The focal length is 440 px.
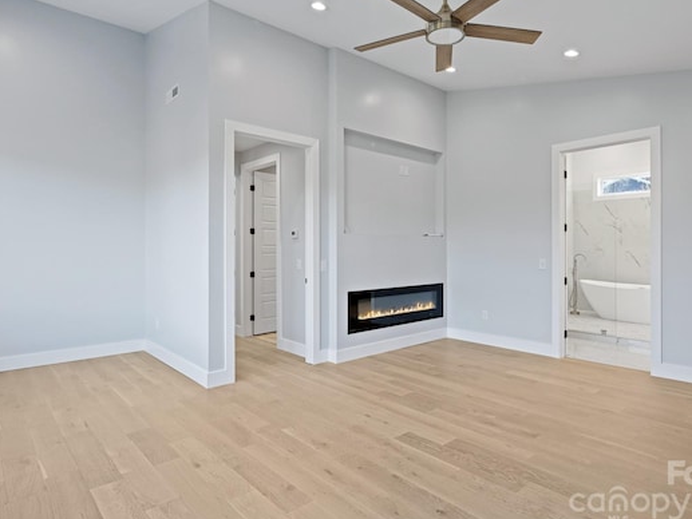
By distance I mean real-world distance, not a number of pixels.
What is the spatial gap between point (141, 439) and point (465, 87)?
202 inches

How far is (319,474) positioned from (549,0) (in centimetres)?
365

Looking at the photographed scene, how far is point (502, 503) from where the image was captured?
217 cm

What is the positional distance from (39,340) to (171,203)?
1934 millimetres

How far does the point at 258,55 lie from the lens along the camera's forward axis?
4.34 meters

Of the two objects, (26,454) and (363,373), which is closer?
(26,454)

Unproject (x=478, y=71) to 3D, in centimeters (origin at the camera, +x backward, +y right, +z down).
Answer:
(-490, 151, -213)

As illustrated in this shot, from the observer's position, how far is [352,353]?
197 inches

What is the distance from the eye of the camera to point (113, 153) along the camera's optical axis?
518 centimetres

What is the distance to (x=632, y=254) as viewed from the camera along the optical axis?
23.4ft

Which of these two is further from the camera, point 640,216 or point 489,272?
point 640,216

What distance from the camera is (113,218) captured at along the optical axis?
17.1 ft

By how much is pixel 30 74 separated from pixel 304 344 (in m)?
3.92

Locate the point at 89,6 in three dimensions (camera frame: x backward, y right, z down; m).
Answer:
(-4.55, -2.53, -2.51)

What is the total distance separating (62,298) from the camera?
4907 mm

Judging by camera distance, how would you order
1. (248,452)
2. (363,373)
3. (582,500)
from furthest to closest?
(363,373) → (248,452) → (582,500)

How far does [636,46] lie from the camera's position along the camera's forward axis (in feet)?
12.0

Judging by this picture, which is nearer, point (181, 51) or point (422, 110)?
point (181, 51)

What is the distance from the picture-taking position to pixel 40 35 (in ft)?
15.4

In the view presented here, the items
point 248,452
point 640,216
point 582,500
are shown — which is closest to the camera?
point 582,500

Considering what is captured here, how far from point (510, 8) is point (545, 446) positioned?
10.7ft

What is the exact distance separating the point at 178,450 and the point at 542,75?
4917 mm

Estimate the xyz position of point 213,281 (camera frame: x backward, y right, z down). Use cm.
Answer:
(-410, -118, 20)
